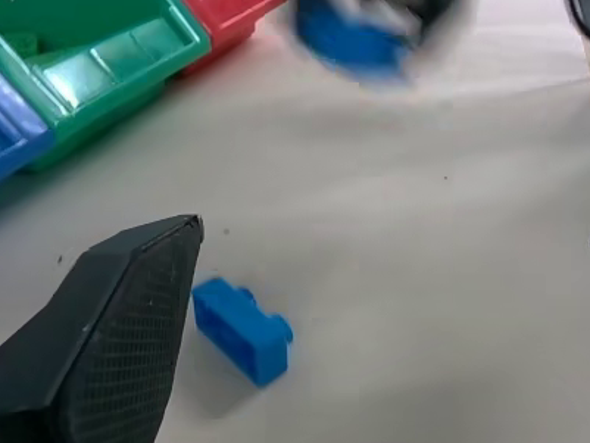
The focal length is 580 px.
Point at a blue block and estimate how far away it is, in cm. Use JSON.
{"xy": [256, 339], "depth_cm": 15.1}
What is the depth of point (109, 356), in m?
0.064
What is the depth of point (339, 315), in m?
0.178
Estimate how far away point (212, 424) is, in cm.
14.4
